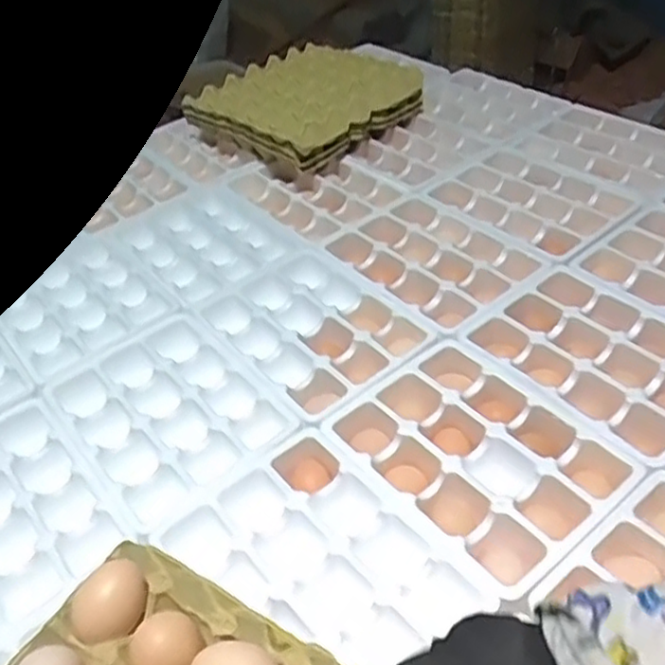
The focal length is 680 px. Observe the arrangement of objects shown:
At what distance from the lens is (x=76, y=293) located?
0.883 meters

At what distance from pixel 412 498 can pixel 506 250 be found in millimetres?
396

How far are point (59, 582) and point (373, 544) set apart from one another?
264mm

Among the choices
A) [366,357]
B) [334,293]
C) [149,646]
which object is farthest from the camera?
[334,293]

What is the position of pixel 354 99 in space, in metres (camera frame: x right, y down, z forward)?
(0.036, -0.379, 1.107)

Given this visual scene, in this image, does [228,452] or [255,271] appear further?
[255,271]

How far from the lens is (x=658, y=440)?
2.068 ft

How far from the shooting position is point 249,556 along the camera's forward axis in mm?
569

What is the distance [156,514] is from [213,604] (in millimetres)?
196

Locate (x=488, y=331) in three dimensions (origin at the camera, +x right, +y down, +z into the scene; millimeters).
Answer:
(172, -2, 752)

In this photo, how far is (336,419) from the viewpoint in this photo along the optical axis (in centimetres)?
66.8

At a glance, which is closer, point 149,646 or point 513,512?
point 149,646

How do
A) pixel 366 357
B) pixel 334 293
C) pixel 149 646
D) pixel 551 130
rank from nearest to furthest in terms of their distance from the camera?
pixel 149 646, pixel 366 357, pixel 334 293, pixel 551 130

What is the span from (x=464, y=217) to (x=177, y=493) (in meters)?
0.534

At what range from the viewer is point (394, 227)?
92.6cm

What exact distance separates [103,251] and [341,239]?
337 mm

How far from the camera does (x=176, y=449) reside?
0.668 meters

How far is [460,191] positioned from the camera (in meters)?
0.993

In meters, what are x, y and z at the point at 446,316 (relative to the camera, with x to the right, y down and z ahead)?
(0.133, -0.018, 0.793)

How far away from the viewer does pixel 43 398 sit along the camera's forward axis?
0.735m

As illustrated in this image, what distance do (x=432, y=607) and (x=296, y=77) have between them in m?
0.945

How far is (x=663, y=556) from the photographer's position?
53.8 cm

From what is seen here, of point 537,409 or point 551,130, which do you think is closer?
point 537,409
